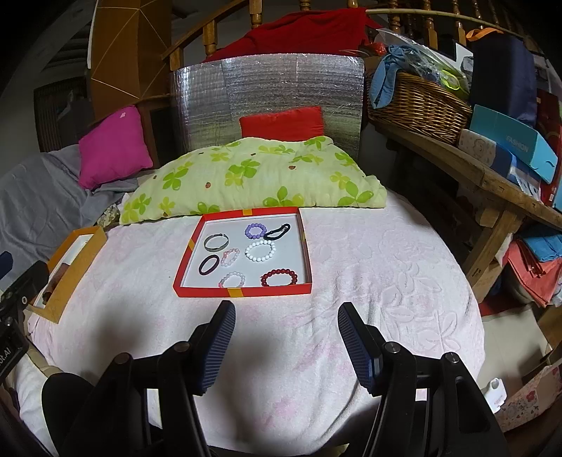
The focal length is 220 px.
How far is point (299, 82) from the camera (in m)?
0.824
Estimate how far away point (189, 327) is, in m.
0.342
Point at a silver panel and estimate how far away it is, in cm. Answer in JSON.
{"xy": [267, 91], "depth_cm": 86.6}
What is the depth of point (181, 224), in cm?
59.5
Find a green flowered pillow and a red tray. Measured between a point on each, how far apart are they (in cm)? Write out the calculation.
Green flowered pillow: pixel (253, 183), depth ≈ 60.0 cm
Red tray: pixel (242, 292), depth ≈ 37.9 cm
Difference in the image plane ≈ 26.6 cm
Depth difference = 60.0 - 37.9 = 22.1 cm
Total distance = √(difference in the image plane² + depth difference²) = √(26.6² + 22.1²) = 34.6 cm
